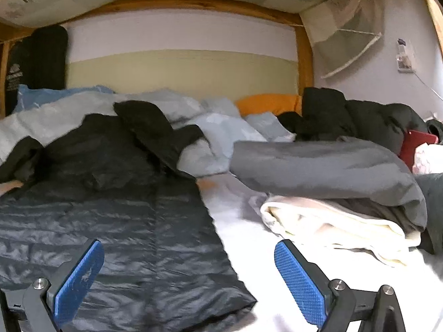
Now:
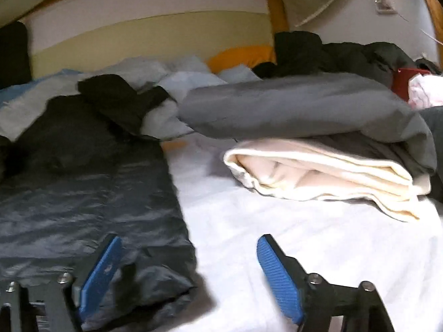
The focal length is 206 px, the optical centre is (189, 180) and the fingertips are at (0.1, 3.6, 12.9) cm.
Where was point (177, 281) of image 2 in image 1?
[245, 298]
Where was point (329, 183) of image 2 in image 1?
[339, 235]
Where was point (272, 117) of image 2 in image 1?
[305, 182]
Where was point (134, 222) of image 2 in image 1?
[189, 253]
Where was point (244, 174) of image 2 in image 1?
[274, 222]
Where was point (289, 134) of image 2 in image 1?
[314, 196]
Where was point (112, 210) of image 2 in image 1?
[164, 239]
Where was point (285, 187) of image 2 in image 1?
[304, 235]
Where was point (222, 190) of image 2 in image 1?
[255, 234]
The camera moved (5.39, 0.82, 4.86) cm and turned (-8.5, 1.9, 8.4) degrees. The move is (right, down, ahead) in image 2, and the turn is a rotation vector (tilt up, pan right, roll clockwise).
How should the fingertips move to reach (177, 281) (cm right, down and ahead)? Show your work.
In image 1: (245, 298)
Lens distortion: too large to triangulate
Depth ≈ 9.6 cm
Right of the camera ≈ -0.6 cm
Down from the camera ≈ 5.2 cm
From the fingertips = (right, down, depth) − fingertips = (-0.6, 5.2, 9.6) − (0.1, 3.6, 12.9) = (-0.7, 1.6, -3.3) cm
Would the fingertips close on that exact spot? maybe
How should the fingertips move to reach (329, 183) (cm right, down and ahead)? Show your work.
In image 1: (339, 235)
Lens distortion: too large to triangulate
Depth ≈ 19.0 cm
Right of the camera ≈ 15.6 cm
Down from the camera ≈ 0.3 cm
From the fingertips = (right, down, depth) − fingertips = (15.6, 0.3, 19.0) − (0.1, 3.6, 12.9) = (15.5, -3.3, 6.1) cm
Would the fingertips close on that exact spot? no
